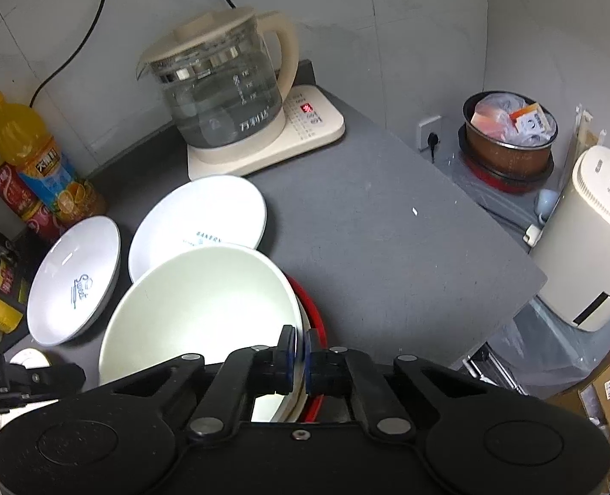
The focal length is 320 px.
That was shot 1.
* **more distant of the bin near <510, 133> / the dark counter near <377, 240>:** The bin.
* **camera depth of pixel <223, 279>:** 20.3 cm.
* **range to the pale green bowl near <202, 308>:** 21.2 cm.
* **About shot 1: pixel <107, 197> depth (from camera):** 48.1 cm.
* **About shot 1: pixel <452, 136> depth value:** 79.1 cm.
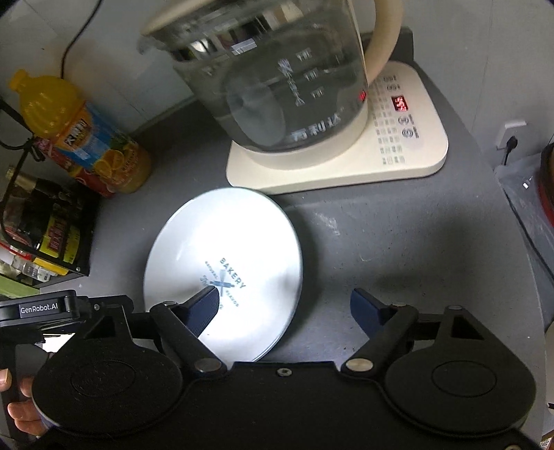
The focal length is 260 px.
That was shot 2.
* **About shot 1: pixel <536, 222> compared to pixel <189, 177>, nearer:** Pixel <189, 177>.
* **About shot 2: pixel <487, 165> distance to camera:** 18.8 cm.
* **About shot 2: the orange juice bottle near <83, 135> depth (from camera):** 24.9 cm.
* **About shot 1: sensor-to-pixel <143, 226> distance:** 36.0 cm.
